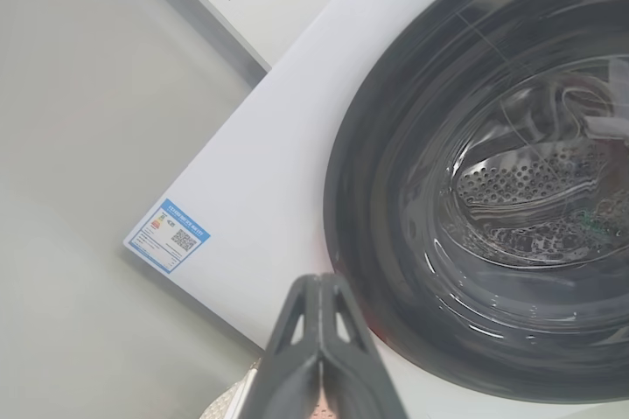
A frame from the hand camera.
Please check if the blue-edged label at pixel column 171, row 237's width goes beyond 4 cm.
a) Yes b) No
a
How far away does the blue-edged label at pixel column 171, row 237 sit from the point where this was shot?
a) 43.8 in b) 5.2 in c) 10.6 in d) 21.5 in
d
